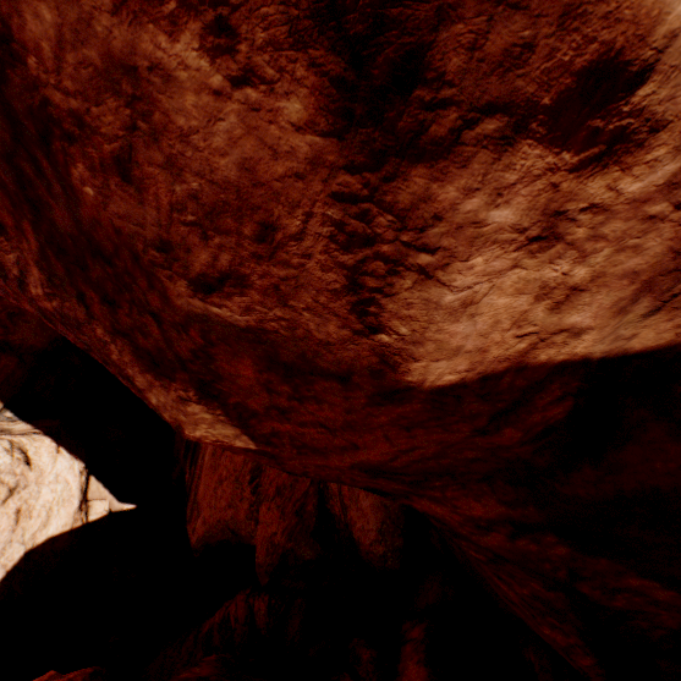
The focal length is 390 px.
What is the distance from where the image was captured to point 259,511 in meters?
8.60

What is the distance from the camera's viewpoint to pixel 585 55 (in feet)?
2.76

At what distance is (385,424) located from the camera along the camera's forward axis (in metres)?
1.94

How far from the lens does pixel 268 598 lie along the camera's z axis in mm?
7379

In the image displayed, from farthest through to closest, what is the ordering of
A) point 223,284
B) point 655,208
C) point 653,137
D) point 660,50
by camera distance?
point 223,284 → point 655,208 → point 653,137 → point 660,50

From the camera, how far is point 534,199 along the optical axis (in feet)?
3.47

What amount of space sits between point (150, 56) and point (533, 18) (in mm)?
948

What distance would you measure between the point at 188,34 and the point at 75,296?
1.91 meters

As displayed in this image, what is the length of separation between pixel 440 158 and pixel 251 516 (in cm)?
922

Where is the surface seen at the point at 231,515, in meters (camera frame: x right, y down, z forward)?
(-2.60, 4.15, 9.19)

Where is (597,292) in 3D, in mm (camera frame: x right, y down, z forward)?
(832, -155, 1310)

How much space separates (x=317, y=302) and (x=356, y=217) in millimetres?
352

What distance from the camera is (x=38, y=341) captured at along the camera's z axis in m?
10.1

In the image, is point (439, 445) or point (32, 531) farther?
point (32, 531)

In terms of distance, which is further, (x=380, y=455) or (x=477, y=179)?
(x=380, y=455)

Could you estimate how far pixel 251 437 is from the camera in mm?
2704

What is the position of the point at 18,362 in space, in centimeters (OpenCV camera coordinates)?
(-827, 57, 969)

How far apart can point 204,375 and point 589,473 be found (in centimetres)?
210

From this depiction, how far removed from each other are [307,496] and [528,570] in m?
6.12

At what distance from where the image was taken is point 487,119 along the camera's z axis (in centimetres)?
94

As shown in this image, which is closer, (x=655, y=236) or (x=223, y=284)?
(x=655, y=236)

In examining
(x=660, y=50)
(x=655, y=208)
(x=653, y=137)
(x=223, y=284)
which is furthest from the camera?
(x=223, y=284)

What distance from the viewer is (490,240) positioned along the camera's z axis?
44.2 inches
